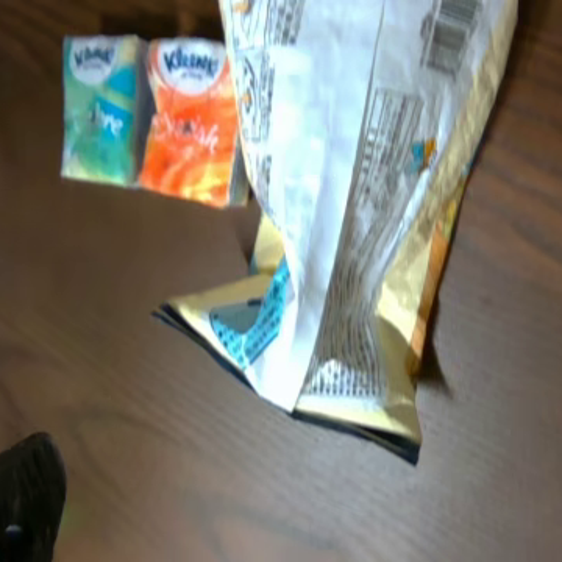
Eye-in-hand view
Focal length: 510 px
the barcode at (444, 47) offset from fingertips = 46mm right / 71mm up / 118mm forward.
required fingertip move to reach the green packet at (103, 60) = 102mm left / 66mm up / 199mm forward.
